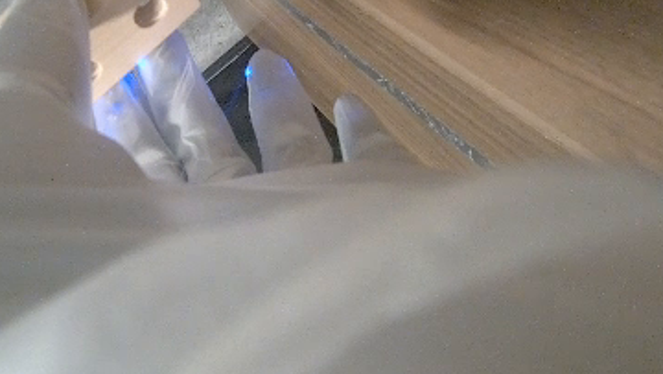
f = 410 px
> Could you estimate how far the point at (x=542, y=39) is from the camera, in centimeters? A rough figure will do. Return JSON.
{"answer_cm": 19}
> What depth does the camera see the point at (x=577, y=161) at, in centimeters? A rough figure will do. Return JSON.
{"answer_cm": 23}
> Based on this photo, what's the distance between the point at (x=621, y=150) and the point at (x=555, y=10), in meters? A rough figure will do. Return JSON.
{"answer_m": 0.06}
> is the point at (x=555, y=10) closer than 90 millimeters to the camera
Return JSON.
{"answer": false}
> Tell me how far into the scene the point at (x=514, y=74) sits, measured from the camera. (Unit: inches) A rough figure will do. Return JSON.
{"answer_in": 9}
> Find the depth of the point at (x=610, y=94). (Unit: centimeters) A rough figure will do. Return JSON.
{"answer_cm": 18}
